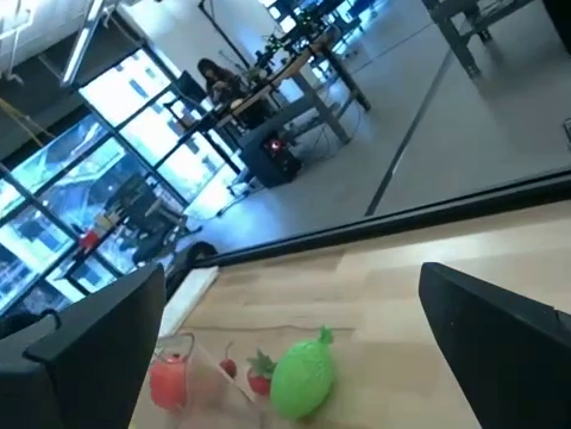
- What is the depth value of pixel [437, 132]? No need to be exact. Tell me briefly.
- Its depth is about 2.5 m.
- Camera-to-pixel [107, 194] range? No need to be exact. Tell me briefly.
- I'd estimate 4.0 m.
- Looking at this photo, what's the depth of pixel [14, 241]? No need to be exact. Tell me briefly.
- It's about 3.6 m away.
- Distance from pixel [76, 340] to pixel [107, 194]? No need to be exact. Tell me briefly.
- Approximately 4.4 m.
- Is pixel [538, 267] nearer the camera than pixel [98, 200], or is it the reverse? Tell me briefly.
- Looks like pixel [538, 267].
